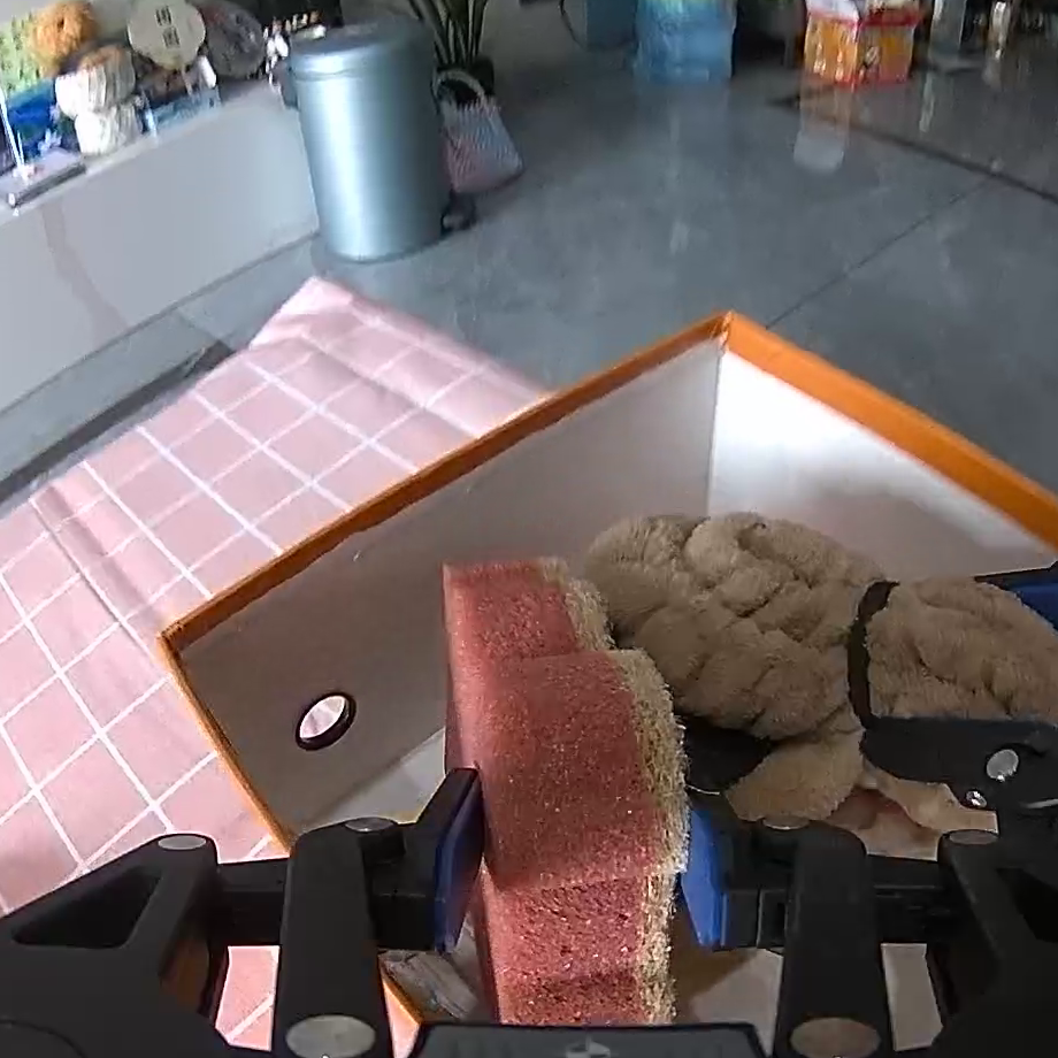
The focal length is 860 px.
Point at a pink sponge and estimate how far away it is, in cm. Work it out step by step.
Pixel: (572, 796)
Endpoints: (484, 793), (686, 790)
Size in pixels = √((686 - 484)² + (793 - 790)²) = 202 px
Actual size ≈ 2.8 cm
Distance = focal length · actual size / size in pixels = 860 · 2.8 / 202 = 11.9 cm
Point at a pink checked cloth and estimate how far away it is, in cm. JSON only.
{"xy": [8, 646], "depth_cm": 32.6}
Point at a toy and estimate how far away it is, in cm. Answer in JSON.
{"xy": [767, 623], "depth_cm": 19.8}
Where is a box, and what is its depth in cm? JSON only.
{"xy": [468, 462], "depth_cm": 22.8}
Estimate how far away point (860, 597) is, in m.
0.204
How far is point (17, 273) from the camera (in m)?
1.078
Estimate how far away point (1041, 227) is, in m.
1.529
